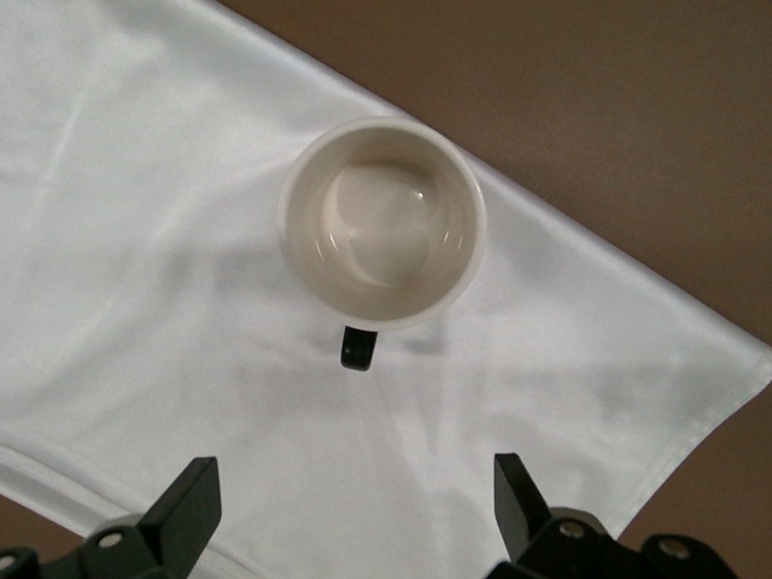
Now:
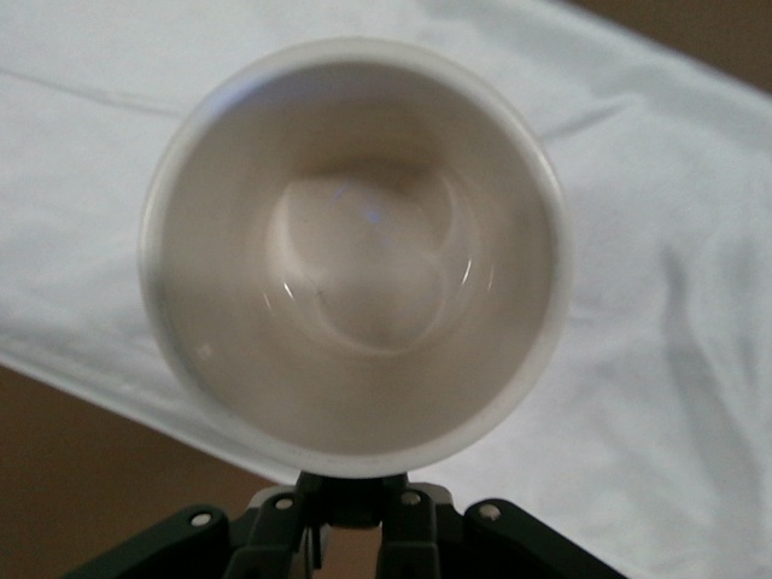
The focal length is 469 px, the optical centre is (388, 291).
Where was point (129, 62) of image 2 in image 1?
out of view
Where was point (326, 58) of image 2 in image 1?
moved
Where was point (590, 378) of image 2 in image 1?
[277, 400]
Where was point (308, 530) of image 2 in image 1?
on the gripper
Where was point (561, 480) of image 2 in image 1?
[245, 492]
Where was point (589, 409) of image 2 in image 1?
[274, 429]
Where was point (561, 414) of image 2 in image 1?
[248, 430]
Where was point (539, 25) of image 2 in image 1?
[237, 40]
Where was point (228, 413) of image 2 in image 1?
moved
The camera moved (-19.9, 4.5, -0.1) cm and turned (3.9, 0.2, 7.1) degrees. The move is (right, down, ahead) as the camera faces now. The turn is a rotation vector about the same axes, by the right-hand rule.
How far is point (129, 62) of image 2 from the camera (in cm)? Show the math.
Same point in image 1: out of view, so can't triangulate
Estimated depth ~ 29.2 cm
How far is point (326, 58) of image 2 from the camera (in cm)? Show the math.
Same point in image 1: it moved, so can't triangulate
Estimated depth ~ 11.1 cm
